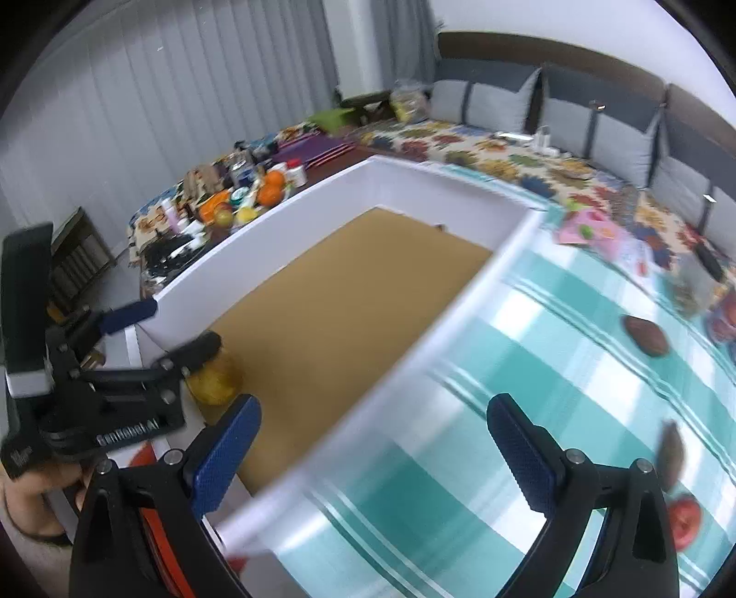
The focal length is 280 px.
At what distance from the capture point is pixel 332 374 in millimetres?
303

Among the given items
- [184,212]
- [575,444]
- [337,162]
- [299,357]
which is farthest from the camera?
[337,162]

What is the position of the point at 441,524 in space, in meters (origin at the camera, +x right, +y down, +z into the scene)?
(0.061, 0.184, 0.196)

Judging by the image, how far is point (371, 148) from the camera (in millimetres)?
982

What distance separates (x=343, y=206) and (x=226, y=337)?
28.4 centimetres

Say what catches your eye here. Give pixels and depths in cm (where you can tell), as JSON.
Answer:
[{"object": "tablecloth", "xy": [529, 345], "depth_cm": 29.4}, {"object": "red apple", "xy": [683, 513]}]

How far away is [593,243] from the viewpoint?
35.4cm

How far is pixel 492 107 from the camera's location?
95.6cm

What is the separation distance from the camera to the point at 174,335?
1.083 ft

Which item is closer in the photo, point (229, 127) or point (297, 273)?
point (297, 273)

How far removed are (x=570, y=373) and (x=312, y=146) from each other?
3.966ft

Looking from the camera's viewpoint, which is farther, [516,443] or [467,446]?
[467,446]

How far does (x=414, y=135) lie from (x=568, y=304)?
1088 millimetres

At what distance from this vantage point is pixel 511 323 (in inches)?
12.49

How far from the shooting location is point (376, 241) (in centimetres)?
43.8

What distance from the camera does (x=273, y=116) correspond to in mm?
2174

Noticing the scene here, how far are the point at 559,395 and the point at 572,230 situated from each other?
288 millimetres

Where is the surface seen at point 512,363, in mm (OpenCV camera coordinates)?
(155, 52, 285)
